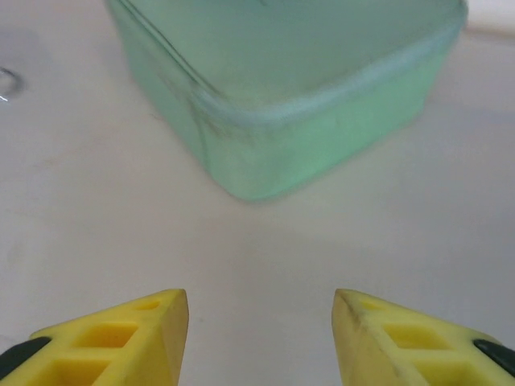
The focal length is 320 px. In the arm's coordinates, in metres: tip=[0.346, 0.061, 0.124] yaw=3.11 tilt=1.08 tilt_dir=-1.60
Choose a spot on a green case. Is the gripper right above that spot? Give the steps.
Green case: at (290, 89)
Where the gripper would land: (258, 358)
Gap right in the picture ≈ 0.017 m
Gap up in the picture ≈ 0.128 m
Picture right, in the arm's axes = (cos(yaw), sin(yaw)) = (cos(3.11), sin(3.11)) = (-1.000, 0.032)
Picture up, in the arm's axes = (-sin(yaw), cos(yaw)) = (-0.032, -1.000)
Move = gap right * picture right + gap up * picture up = 0.017 * (-1.000, 0.032) + 0.128 * (-0.032, -1.000) = (-0.021, -0.127) m
New position = tip + move = (0.346, 0.061) + (-0.021, -0.127) = (0.325, -0.066) m
Distance to move = sqrt((-0.021)^2 + (-0.127)^2) = 0.129 m
Lined up (within 0.02 m)? 0.129 >= 0.02, so no
